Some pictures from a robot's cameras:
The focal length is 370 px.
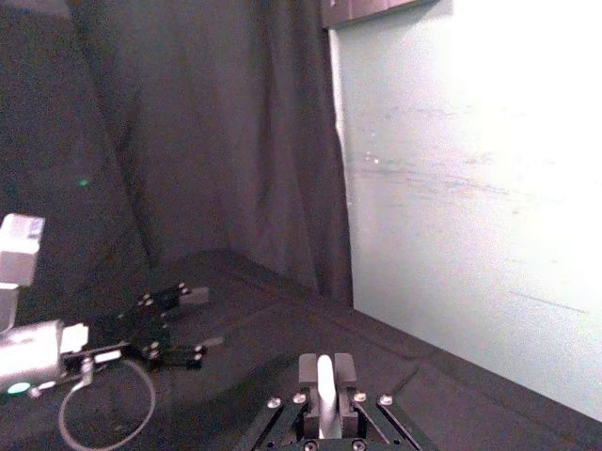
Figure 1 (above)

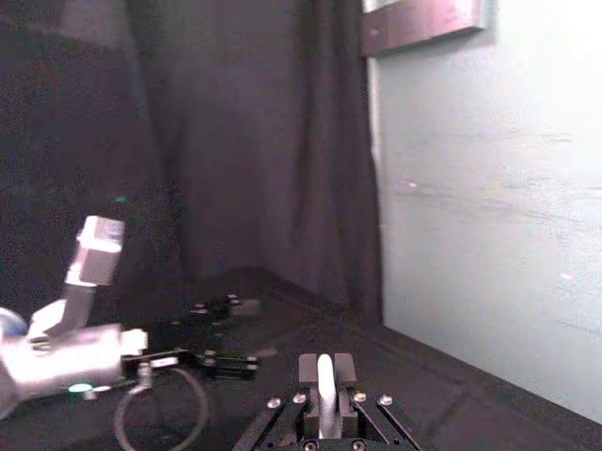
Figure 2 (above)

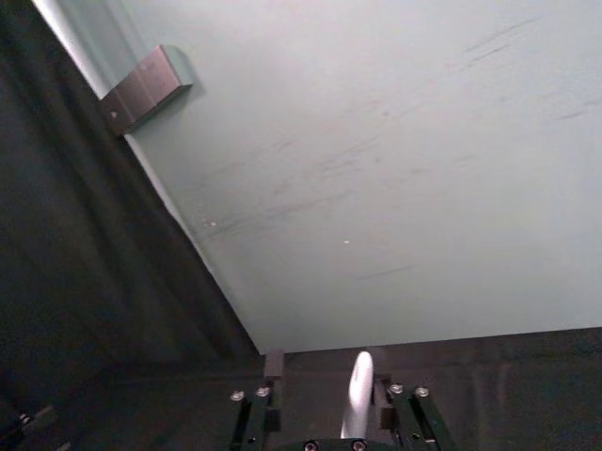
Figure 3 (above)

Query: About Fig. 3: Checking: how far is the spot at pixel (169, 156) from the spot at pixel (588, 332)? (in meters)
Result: approx 0.849 meters
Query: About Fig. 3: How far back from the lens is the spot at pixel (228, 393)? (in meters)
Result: It's 0.523 meters away.
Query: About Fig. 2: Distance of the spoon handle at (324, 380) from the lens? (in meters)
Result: 0.140 meters, roughly.
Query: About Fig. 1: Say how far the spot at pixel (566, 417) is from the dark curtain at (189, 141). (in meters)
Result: roughly 0.762 meters
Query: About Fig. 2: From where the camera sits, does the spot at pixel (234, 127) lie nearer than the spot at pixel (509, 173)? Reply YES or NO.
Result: NO.
